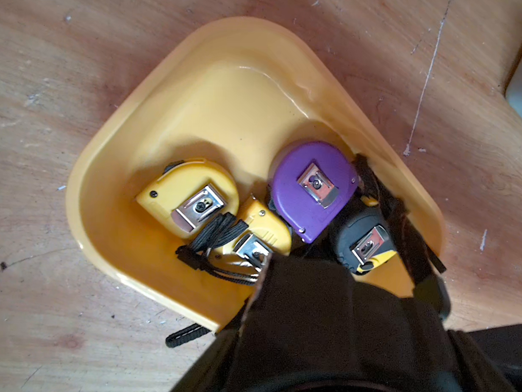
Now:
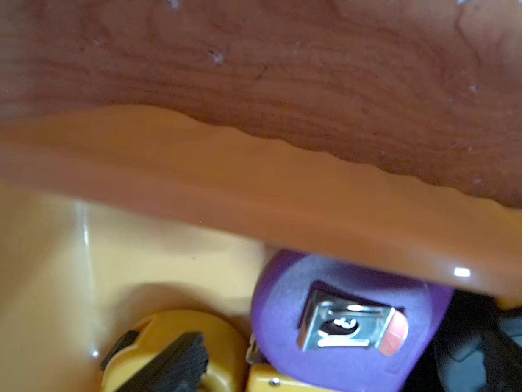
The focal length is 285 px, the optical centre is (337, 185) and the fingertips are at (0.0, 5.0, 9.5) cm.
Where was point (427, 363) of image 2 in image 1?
[331, 227]
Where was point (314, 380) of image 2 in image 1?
[287, 214]
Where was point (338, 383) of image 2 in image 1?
[296, 220]
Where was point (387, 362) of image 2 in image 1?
[321, 214]
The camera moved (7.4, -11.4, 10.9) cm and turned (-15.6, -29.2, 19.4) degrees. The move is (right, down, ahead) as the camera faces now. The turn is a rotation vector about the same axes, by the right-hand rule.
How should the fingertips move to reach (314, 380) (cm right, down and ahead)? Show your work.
Match in image 1: (287, 214)
Lens distortion: small
Corrected for the turn = (287, 214) rotated by (15.6, 29.2, -19.4) degrees = (434, 125)
Shift in y = 125 - 380 = -255 px
Pixels from centre = 125 - 185 = -60 px
Depth = (focal length × move down - pixels from centre × move ahead) / shift = (285 × (-11.4) - (-60) × 10.9) / (-255) = (-3249 - (-654)) / (-255) = -2595 / (-255) = 10.2 cm
Right of the camera ≈ -0.8 cm
Down from the camera ≈ 6.5 cm
From the fingertips = (right, down, depth) - fingertips = (-0.8, 6.5, 10.2) - (0.0, 5.0, 9.5) = (-0.8, 1.5, 0.7) cm
Would the fingertips close on that exact spot? maybe
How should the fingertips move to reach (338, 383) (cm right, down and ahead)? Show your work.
Match in image 1: (296, 220)
Lens distortion: small
Corrected for the turn = (296, 220) rotated by (15.6, 29.2, -19.4) degrees = (446, 128)
Shift in y = 128 - 383 = -255 px
Pixels from centre = 128 - 185 = -57 px
Depth = (focal length × move down - pixels from centre × move ahead) / shift = (285 × (-11.4) - (-57) × 10.9) / (-255) = (-3249 - (-621.3)) / (-255) = -2627.7 / (-255) = 10.3 cm
Right of the camera ≈ 0.0 cm
Down from the camera ≈ 6.7 cm
From the fingertips = (right, down, depth) - fingertips = (0.0, 6.7, 10.3) - (0.0, 5.0, 9.5) = (0.0, 1.7, 0.8) cm
Would the fingertips close on that exact spot? no
